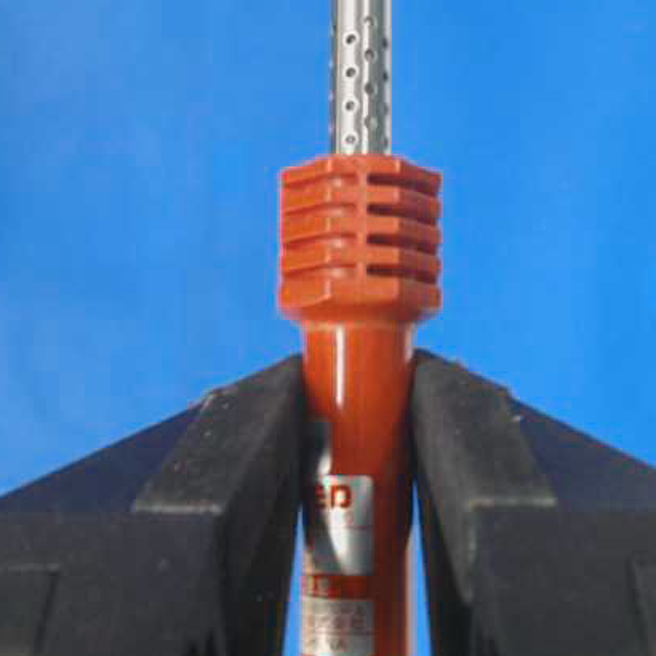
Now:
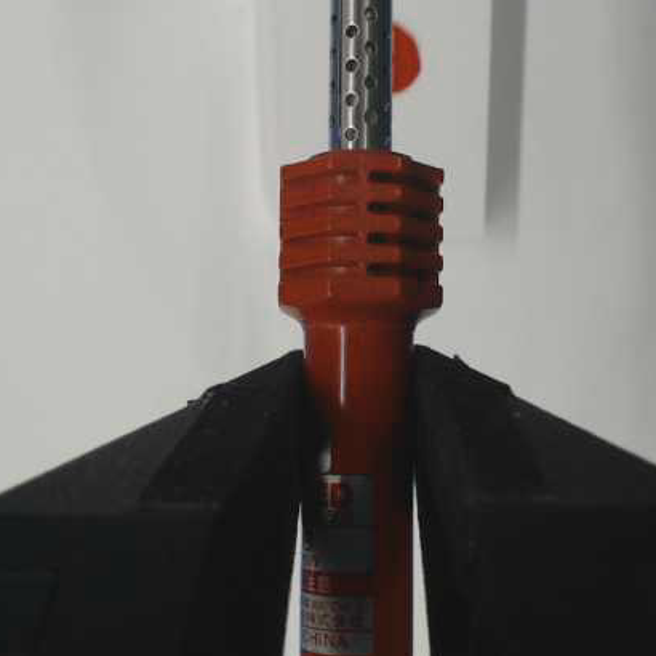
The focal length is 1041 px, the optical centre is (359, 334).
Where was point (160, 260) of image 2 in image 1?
out of view
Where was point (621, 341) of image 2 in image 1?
out of view
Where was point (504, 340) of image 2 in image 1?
out of view
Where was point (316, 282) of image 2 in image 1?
moved
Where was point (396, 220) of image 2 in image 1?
moved
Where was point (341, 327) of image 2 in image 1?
moved
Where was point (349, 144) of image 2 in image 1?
moved
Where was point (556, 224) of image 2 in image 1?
out of view
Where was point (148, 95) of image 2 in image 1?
out of view
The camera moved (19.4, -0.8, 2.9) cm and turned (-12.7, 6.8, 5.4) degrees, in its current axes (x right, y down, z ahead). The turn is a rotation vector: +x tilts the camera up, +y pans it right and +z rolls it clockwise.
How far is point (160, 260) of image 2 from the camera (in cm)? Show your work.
Same point in image 1: out of view, so can't triangulate
Depth by eye ≈ 30.0 cm
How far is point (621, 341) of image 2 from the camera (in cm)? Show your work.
Same point in image 1: out of view, so can't triangulate
Depth by eye ≈ 31.4 cm
